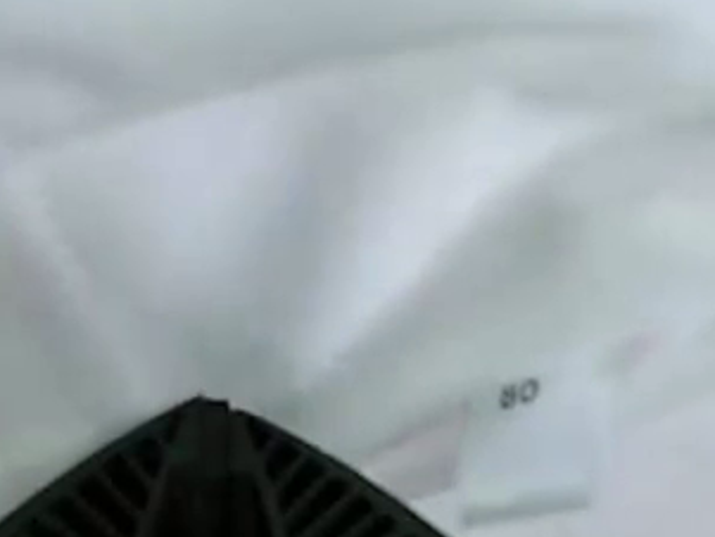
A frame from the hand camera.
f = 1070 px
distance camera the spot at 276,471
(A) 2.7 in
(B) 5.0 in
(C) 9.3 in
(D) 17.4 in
B
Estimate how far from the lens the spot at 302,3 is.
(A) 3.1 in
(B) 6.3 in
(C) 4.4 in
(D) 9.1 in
C
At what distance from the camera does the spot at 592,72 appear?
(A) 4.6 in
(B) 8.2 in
A
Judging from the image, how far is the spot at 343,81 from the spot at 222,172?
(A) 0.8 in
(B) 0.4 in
A
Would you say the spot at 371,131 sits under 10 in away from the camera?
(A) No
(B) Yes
B
